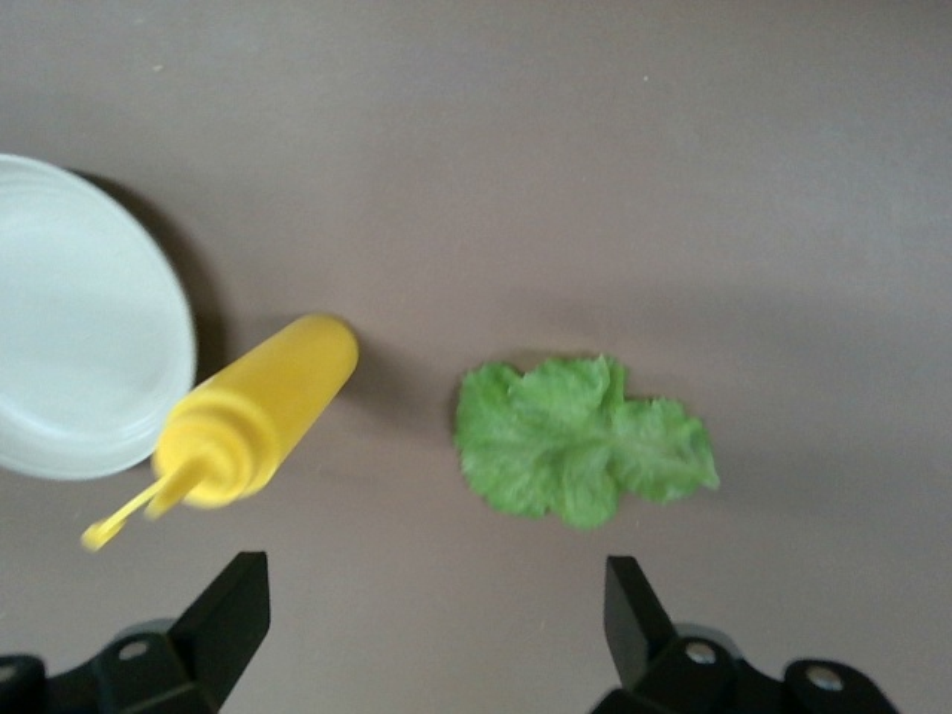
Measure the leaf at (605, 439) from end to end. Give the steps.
Actual size ~ 15.6 cm
Opposite edges: (456, 451), (707, 432)
Size in the image = sqrt((707 - 456)**2 + (451 - 432)**2) = 252 px
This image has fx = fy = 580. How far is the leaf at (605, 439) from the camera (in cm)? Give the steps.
Depth = focal length * actual size / size in the image = 580 * 15.6 / 252 = 35.9 cm
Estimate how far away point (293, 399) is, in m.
0.256
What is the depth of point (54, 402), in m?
0.378
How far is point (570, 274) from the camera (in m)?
0.334
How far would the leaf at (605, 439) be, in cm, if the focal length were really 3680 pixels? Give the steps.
Depth = focal length * actual size / size in the image = 3680 * 15.6 / 252 = 227.8 cm
